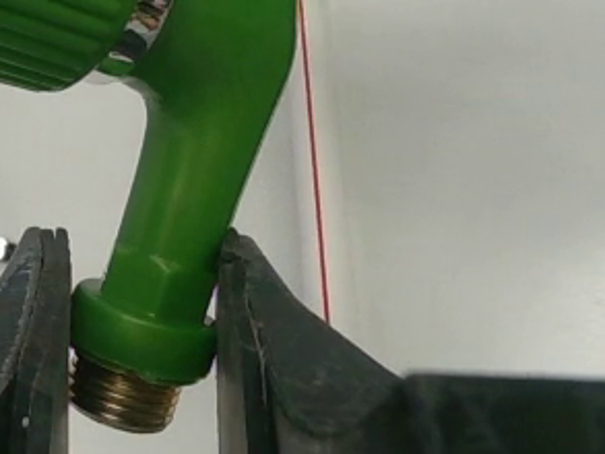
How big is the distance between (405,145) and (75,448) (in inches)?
9.24

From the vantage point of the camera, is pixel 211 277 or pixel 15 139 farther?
pixel 15 139

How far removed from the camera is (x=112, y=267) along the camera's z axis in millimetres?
128

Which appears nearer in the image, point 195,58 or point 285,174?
point 195,58

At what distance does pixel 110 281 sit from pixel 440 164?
0.33m

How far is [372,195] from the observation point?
1.430 ft

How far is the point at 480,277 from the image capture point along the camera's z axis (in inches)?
16.11

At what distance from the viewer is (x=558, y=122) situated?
431 mm

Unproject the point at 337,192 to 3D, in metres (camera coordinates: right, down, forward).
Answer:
(0.017, -0.018, 0.434)

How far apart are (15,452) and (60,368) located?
29 millimetres

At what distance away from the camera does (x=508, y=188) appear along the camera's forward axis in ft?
1.39

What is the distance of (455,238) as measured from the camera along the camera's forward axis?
41.9 cm

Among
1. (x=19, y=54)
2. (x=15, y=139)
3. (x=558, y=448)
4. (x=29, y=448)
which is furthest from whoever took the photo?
(x=15, y=139)

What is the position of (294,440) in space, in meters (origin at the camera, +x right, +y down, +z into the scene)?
(-0.001, 0.013, 0.053)

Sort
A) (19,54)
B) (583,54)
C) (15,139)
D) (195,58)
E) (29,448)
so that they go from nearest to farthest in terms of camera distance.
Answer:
(29,448)
(19,54)
(195,58)
(583,54)
(15,139)

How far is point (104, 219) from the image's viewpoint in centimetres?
46.3

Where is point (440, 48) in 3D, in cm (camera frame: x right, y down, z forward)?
(7.5, -9.9, 46.0)

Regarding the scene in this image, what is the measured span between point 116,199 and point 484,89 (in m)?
0.21

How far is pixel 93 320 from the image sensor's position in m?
0.13

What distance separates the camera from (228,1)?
0.395 ft

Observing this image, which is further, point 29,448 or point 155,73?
point 155,73

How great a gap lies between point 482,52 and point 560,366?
170mm
